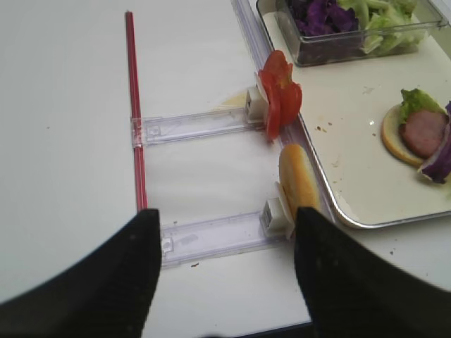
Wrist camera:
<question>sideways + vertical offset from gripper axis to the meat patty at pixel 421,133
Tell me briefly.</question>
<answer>Move 20.7 centimetres right and 4.5 centimetres down.</answer>
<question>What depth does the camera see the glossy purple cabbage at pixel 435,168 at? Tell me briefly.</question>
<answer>It's about 36.0 centimetres away.</answer>
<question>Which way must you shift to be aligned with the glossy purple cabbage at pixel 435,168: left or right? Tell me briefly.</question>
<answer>right</answer>
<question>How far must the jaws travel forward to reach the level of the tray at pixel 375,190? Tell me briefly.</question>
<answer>About 21.8 centimetres.</answer>
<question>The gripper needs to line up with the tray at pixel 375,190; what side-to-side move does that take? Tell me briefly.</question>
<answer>Roughly 15.6 centimetres right.</answer>
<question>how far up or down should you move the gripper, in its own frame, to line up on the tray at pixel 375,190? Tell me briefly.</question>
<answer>It's 9.8 centimetres down.</answer>
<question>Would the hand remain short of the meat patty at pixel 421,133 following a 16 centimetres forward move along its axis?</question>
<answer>Yes.</answer>
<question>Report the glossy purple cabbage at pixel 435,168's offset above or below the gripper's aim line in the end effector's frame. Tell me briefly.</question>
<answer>Go 7.7 centimetres down.</answer>
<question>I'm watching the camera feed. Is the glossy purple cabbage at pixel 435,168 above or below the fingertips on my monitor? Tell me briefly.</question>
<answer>The glossy purple cabbage at pixel 435,168 appears above the fingertips in the shot.</answer>
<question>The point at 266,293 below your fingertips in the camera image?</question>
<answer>Yes.</answer>
